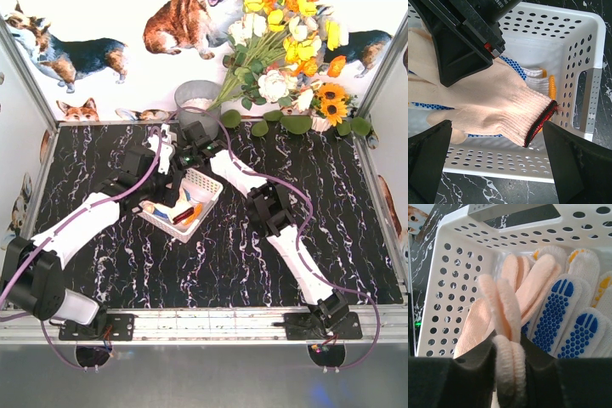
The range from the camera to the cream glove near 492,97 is 22.3 cm.
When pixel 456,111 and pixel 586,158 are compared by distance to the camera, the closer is pixel 586,158.
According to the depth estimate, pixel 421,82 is 21.4 cm from the camera.
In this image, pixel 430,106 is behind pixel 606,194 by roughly 16.7 cm.
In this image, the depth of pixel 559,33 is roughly 25.6 cm.
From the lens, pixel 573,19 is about 21.5 cm away.
